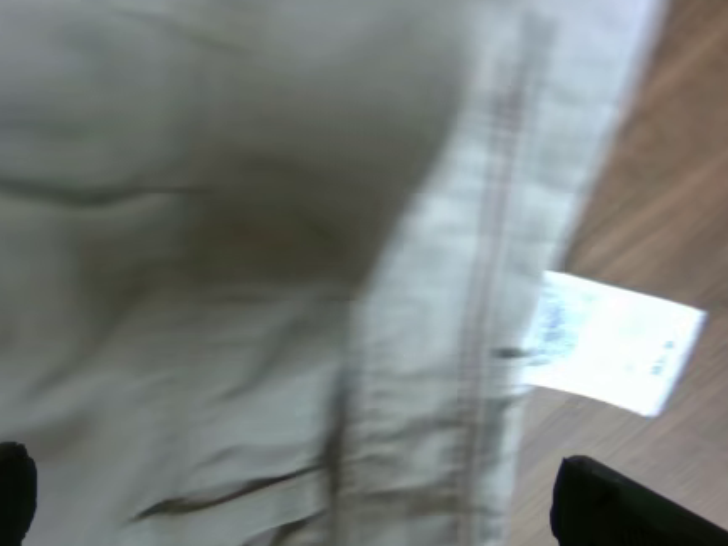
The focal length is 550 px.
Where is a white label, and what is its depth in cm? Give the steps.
Location: (611, 338)
Edges: (596, 398), (626, 291)
Size in pixels = sqrt((626 - 596)^2 + (398 - 291)^2) = 111 px
Actual size: about 4.2 cm
Depth = focal length * actual size / size in pixels = 550 * 4.2 / 111 = 20.8 cm
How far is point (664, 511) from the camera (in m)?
0.071
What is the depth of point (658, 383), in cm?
20.5
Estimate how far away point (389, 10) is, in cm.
16.6
